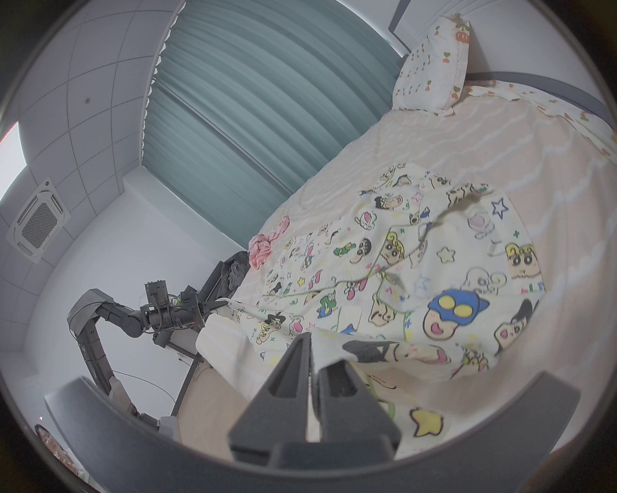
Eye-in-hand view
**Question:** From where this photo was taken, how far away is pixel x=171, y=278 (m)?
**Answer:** roughly 2.245 m

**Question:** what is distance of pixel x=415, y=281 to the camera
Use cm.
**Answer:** roughly 17.9 cm

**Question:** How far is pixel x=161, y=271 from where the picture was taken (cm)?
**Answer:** roughly 217.3 cm

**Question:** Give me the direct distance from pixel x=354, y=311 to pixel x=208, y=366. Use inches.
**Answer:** roughly 92.9 in

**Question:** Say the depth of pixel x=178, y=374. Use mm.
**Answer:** roughly 1644 mm

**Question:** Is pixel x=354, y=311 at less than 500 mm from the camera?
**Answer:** yes

